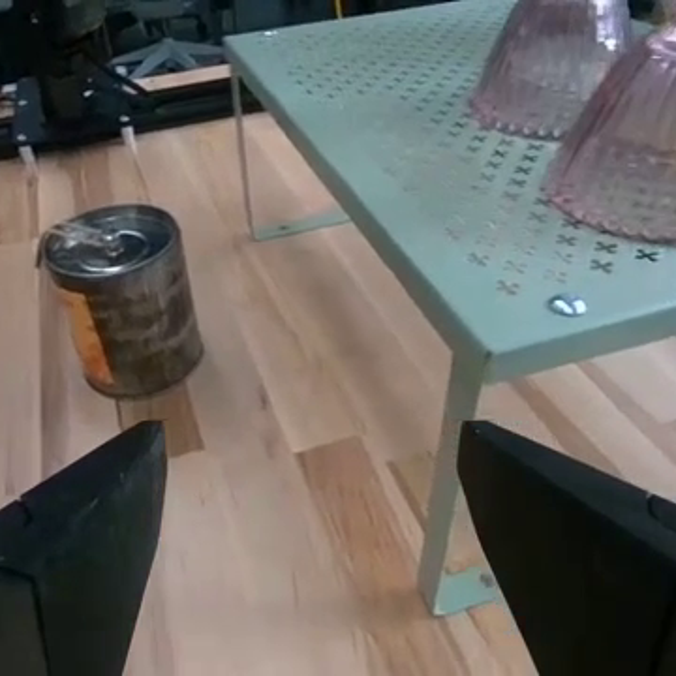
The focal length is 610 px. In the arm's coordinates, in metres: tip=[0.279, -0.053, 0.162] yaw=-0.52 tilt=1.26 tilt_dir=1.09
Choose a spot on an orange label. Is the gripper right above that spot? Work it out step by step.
Orange label: at (87, 338)
Where the gripper would land: below the picture
Gap right in the picture ≈ -0.124 m
Gap up in the picture ≈ 0.188 m
Picture right, in the arm's axes = (cos(yaw), sin(yaw)) = (cos(-0.52), sin(-0.52)) = (0.868, -0.497)
Picture up, in the arm's axes = (-sin(yaw), cos(yaw)) = (0.497, 0.868)
Move = gap right × picture right + gap up × picture up = -0.124 × (0.868, -0.497) + 0.188 × (0.497, 0.868) = (-0.014, 0.225) m
Goal = tip + move = (0.279, -0.053) + (-0.014, 0.225) = (0.265, 0.172) m
Distance to move = √((-0.014)² + 0.225²) = 0.225 m
Lined up (within 0.02 m)? 0.225 ≥ 0.02, so no
